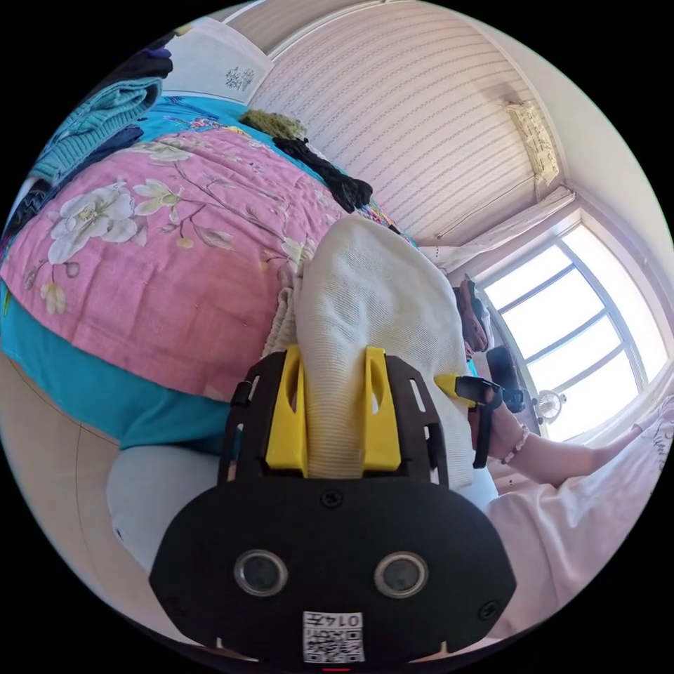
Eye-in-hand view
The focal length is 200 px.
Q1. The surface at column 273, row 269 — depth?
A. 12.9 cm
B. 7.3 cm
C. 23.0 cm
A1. C

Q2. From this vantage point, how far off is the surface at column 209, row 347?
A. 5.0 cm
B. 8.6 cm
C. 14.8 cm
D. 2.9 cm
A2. C

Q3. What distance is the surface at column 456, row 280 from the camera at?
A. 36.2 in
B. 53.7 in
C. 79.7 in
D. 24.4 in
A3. C

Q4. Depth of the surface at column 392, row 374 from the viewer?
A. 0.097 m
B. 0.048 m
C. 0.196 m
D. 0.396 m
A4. A

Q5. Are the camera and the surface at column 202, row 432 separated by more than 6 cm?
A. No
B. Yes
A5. B

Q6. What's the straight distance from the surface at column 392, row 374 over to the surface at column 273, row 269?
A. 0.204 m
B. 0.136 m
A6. A

